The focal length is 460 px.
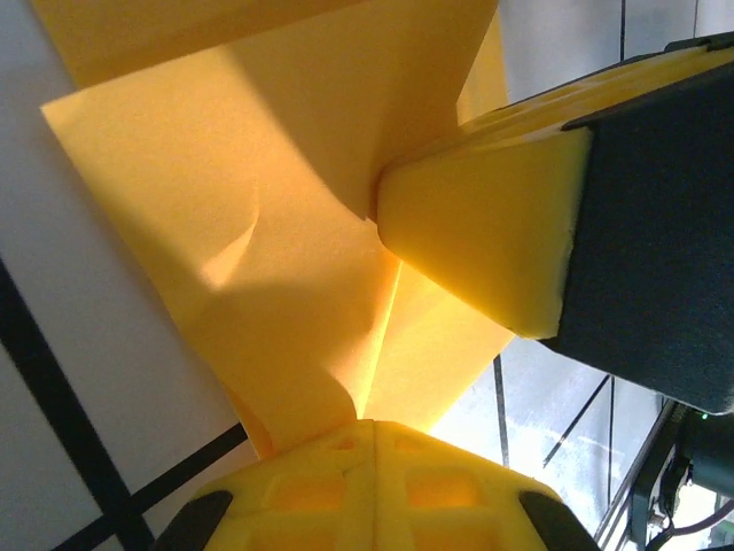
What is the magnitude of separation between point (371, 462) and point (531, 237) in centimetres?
4.3

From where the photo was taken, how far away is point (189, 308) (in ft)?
0.227

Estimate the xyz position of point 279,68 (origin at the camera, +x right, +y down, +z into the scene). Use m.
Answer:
(-0.014, -0.034, 0.072)

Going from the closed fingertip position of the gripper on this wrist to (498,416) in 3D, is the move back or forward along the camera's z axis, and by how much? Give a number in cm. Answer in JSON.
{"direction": "forward", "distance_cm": 5.3}

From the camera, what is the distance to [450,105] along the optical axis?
0.102 m

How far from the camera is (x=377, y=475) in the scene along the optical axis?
69 mm

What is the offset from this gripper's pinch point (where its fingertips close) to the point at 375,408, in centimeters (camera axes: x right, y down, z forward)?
(0.1, -0.4, 1.0)

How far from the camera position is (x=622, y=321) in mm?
69

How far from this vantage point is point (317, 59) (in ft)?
0.251

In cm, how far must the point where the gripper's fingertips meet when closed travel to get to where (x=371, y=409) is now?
1.0

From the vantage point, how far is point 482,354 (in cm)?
13.2

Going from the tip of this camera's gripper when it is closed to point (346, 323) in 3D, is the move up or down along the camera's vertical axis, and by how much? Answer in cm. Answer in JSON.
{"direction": "up", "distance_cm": 2.5}

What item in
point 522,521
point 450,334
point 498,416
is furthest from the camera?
point 498,416

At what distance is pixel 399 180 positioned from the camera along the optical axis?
8.4 centimetres

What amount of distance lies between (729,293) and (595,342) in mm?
19

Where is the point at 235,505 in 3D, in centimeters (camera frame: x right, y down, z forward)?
(-1.8, 3.1, 6.1)

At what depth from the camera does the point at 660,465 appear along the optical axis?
30.8 centimetres

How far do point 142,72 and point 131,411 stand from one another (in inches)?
1.87

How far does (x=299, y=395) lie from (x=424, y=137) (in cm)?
6.0

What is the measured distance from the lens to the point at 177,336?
0.069 metres

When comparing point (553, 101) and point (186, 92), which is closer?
point (186, 92)

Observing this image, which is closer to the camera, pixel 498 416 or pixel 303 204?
pixel 303 204

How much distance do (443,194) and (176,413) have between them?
0.056 metres

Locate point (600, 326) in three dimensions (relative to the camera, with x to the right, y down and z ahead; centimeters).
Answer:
(3.7, 0.8, 7.0)

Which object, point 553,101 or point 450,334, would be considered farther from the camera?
point 450,334

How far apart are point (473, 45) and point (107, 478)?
0.363 feet

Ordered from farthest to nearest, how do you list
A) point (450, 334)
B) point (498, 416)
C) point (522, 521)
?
point (498, 416)
point (450, 334)
point (522, 521)
